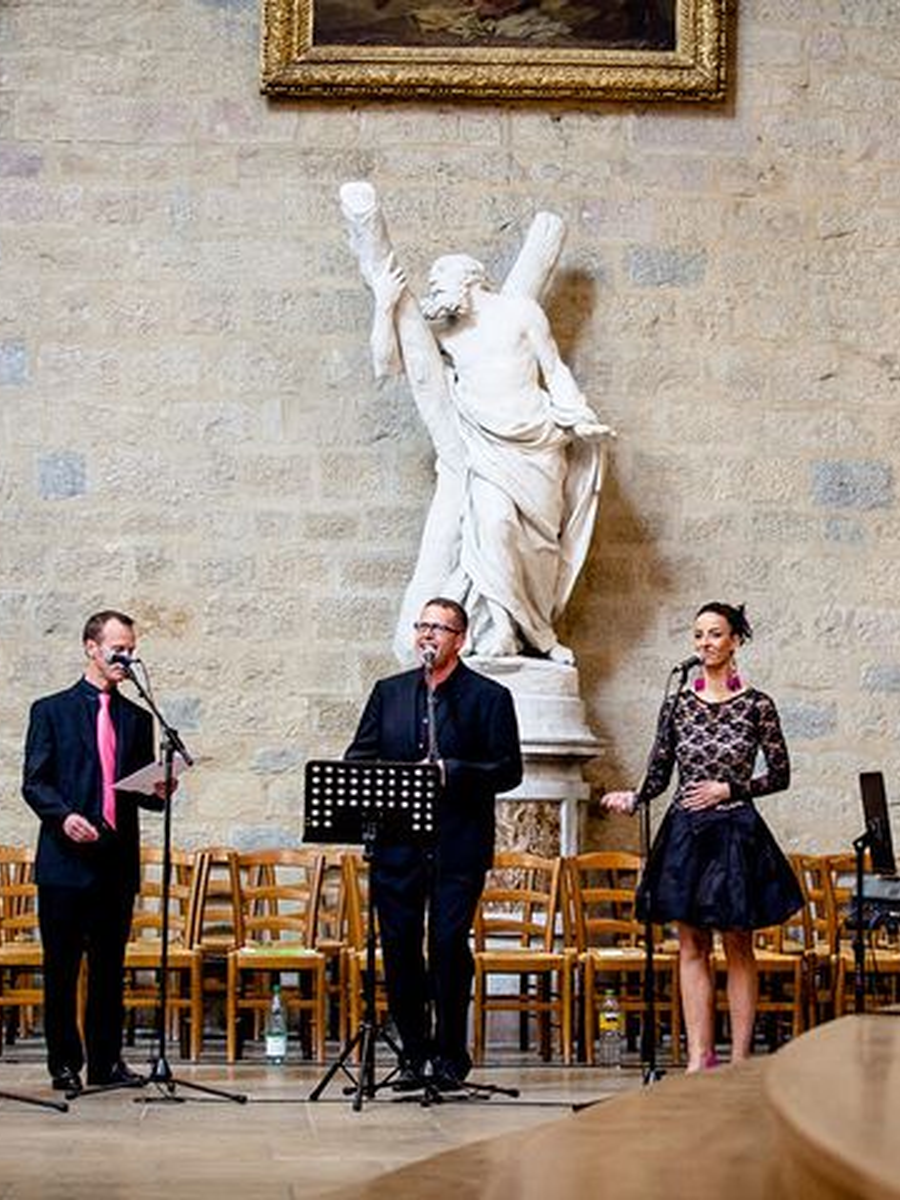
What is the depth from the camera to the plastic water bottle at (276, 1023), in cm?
906.2
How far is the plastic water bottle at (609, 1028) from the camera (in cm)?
968.8
